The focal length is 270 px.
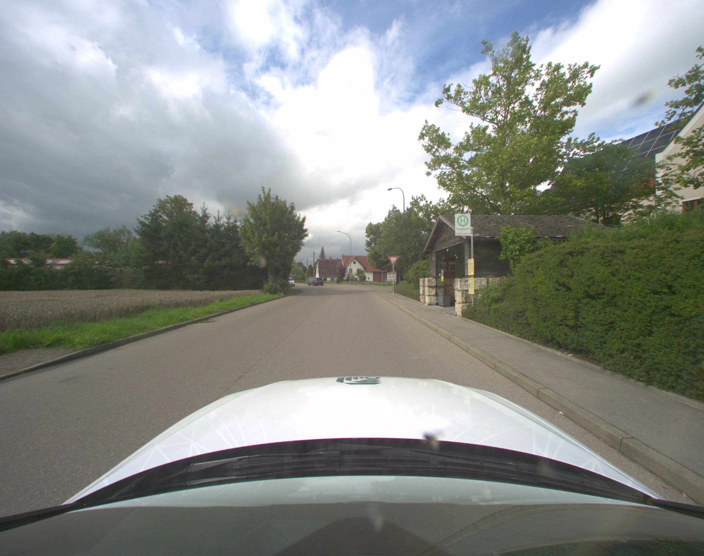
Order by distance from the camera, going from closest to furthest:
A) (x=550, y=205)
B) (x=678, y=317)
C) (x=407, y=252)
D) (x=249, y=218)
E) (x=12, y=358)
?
(x=678, y=317) → (x=12, y=358) → (x=550, y=205) → (x=407, y=252) → (x=249, y=218)

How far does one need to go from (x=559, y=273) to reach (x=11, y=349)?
34.1ft

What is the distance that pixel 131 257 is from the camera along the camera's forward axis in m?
25.5

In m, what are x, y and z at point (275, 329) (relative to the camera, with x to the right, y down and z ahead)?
(-2.34, 1.54, 8.21)

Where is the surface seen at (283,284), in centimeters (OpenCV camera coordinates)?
(-642, 64, 2514)

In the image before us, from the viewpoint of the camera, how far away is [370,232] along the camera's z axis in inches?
1605

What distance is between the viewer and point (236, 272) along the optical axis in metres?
27.3

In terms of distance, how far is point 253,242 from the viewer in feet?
79.8

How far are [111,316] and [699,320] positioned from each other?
1240 centimetres

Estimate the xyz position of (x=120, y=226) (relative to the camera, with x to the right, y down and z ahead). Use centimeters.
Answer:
(-5294, -1158, 6175)

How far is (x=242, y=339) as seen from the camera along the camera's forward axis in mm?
6887

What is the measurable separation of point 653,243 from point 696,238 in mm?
452

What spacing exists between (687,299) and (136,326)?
10.9 metres

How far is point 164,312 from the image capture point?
9.99 m

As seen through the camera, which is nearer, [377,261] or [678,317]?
[678,317]

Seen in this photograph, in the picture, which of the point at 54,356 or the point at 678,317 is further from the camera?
the point at 54,356

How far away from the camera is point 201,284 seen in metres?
27.5

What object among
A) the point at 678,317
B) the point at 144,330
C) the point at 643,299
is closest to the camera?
the point at 678,317

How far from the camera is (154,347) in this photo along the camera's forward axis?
250 inches

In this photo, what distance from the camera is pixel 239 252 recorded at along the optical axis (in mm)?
27709

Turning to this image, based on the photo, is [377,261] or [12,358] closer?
[12,358]

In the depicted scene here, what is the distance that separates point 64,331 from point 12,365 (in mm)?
2065

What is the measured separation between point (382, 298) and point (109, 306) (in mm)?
14220
